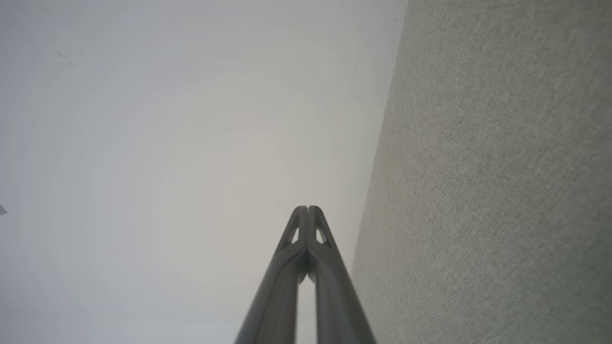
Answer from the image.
Question: Find which of the point at (539, 164) and the point at (446, 278) lies farther from the camera. Reply in plain English.
Answer: Of the point at (539, 164) and the point at (446, 278), the one sitting further away is the point at (446, 278).

Question: From this vantage point, how far off is the point at (79, 41)? Reply in plain English.
Answer: The point at (79, 41) sits 0.405 metres from the camera.

Question: How far into the scene is the point at (453, 155), counting from the camera? Reply in plain English.
Answer: The point at (453, 155) appears at a camera distance of 0.185 metres.

